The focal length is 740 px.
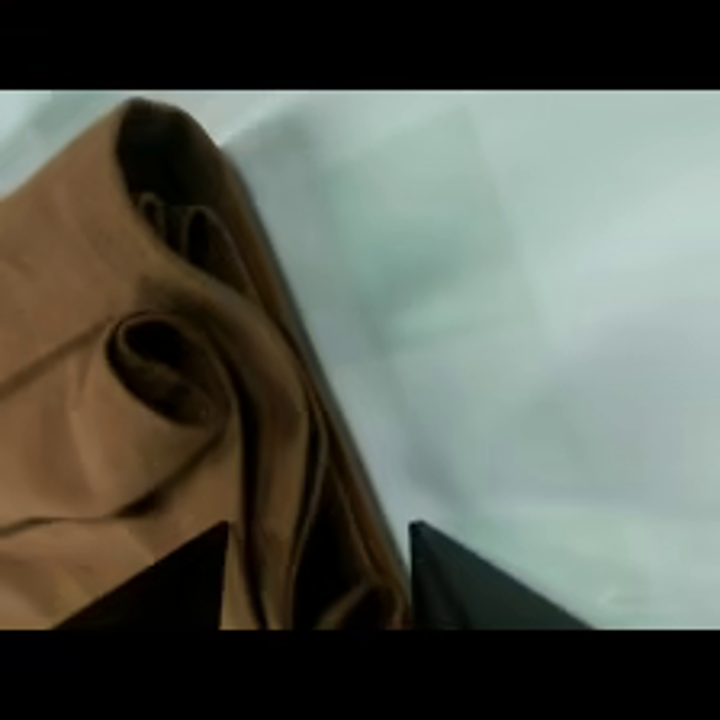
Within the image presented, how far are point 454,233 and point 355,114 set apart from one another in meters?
0.032

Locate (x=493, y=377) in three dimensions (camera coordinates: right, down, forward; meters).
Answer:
(0.039, -0.005, 0.158)

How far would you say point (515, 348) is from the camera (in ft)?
0.500

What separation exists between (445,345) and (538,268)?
0.028 metres

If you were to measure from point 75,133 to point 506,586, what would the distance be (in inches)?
6.41

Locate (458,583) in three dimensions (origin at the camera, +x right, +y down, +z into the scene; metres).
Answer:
(0.030, 0.038, 0.154)

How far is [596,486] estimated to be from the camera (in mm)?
154

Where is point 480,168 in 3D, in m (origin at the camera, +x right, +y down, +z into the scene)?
(0.032, -0.044, 0.140)

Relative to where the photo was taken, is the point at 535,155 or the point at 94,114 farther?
the point at 94,114

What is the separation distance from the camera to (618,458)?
14.8cm

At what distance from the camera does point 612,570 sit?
0.161 metres

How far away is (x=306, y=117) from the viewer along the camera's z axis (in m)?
0.159

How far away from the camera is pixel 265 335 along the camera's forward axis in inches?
6.81

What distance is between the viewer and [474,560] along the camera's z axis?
0.165 meters

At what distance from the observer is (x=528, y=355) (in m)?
0.151

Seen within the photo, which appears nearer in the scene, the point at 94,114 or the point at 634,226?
the point at 634,226

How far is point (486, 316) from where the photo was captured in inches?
6.03

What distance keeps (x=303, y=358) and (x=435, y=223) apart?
0.050m

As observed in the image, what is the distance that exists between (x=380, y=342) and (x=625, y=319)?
0.182 feet

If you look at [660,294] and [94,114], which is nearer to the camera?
[660,294]

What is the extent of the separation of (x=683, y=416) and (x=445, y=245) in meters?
0.056
